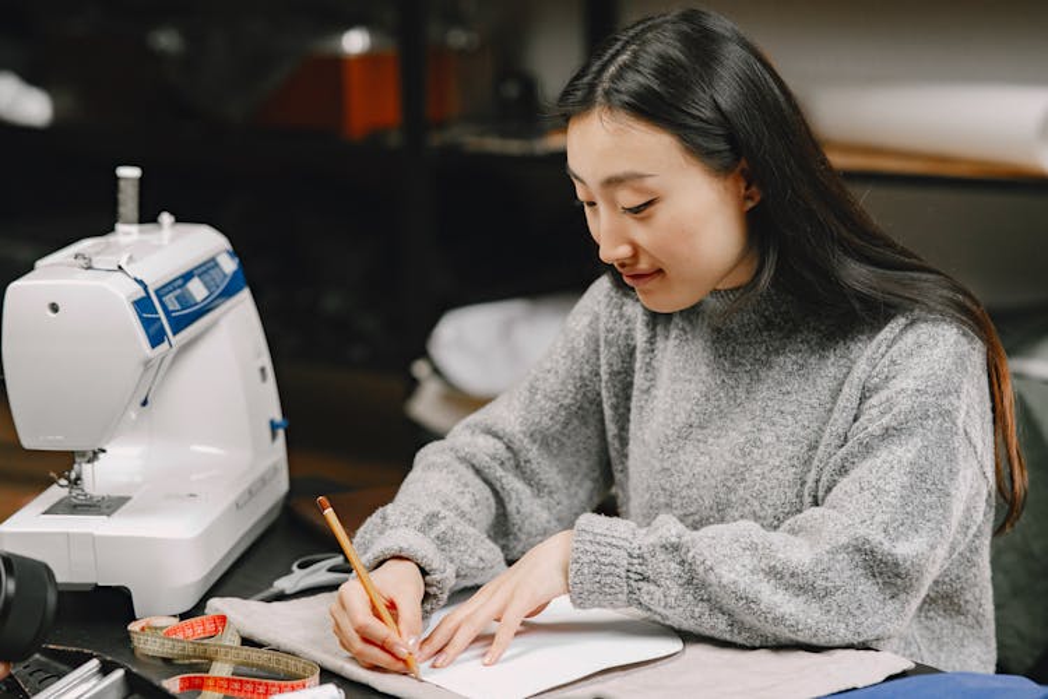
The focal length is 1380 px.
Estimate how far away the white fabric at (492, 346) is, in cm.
268.2
